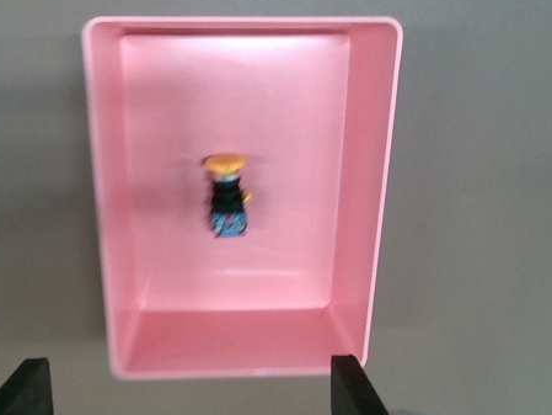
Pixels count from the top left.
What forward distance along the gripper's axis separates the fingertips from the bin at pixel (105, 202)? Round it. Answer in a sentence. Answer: The along-axis distance from the fingertips to the bin at pixel (105, 202) works out to 26 centimeters.
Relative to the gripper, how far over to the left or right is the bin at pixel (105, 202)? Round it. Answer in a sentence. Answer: The lateral shift required before the jaws line up with the bin at pixel (105, 202) is 9 centimeters to the left.
